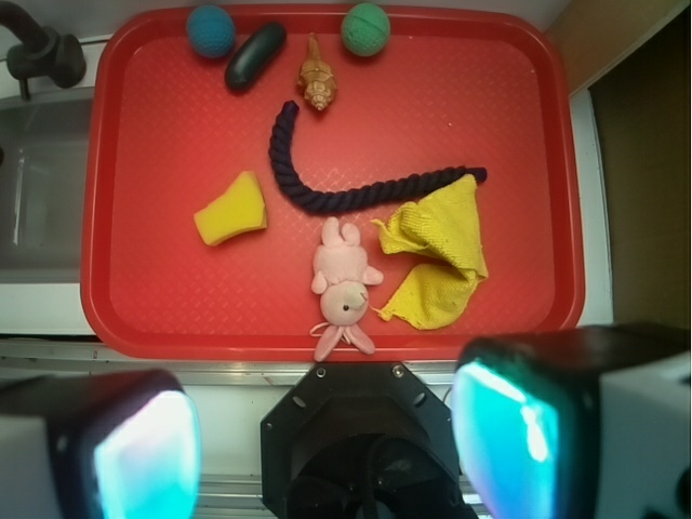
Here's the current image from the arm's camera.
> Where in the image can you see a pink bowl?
I can't answer that: there isn't a pink bowl in the photo.
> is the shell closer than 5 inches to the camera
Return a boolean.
False
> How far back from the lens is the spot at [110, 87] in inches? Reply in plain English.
The spot at [110, 87] is at a depth of 11.5 inches.
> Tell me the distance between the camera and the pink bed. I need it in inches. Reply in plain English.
I don't see any pink bed in this image.
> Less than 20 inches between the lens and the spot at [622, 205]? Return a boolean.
True
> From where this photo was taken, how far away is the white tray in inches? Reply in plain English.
The camera can't see the white tray from here.
